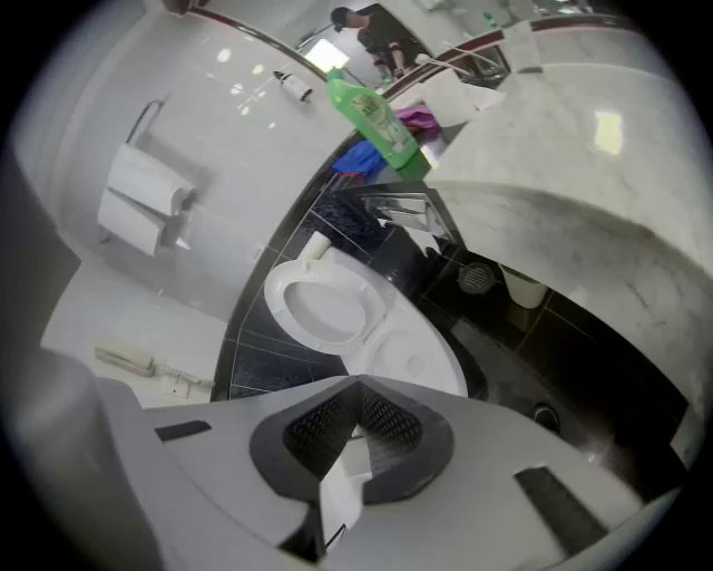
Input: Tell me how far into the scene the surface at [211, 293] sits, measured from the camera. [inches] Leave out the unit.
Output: 24.8
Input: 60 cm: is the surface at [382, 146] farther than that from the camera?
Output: no
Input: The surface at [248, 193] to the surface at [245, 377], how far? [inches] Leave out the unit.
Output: 29.0
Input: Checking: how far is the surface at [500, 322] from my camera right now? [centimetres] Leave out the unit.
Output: 65.9
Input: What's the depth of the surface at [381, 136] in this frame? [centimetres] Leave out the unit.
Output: 25.0
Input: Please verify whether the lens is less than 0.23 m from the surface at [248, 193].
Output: no
